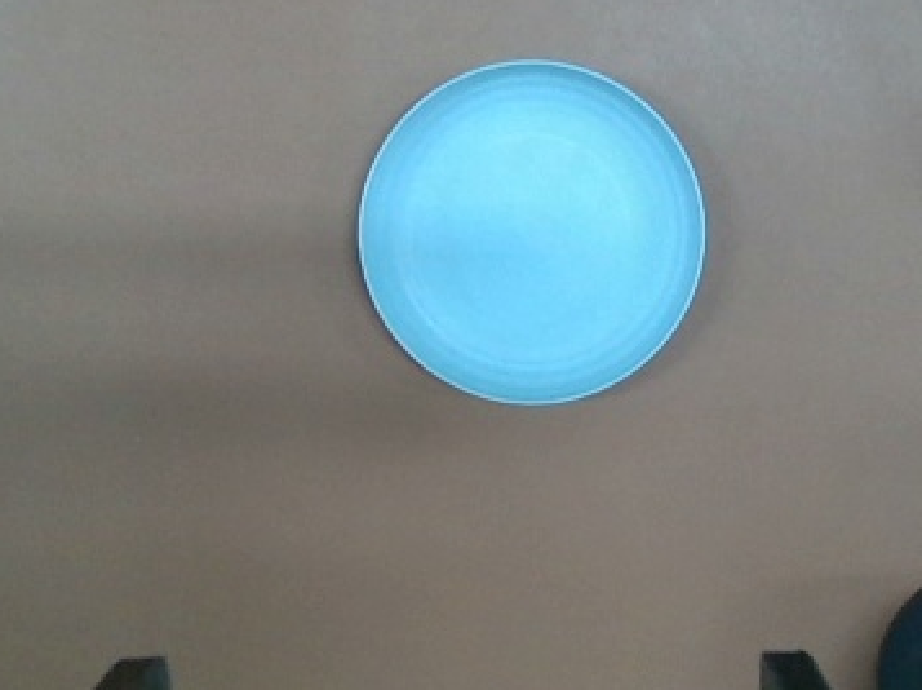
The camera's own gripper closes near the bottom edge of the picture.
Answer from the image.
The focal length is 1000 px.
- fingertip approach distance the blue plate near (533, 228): 44.0 cm
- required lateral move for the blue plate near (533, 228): right
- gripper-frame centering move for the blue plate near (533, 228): right: 1.3 cm and up: 5.4 cm
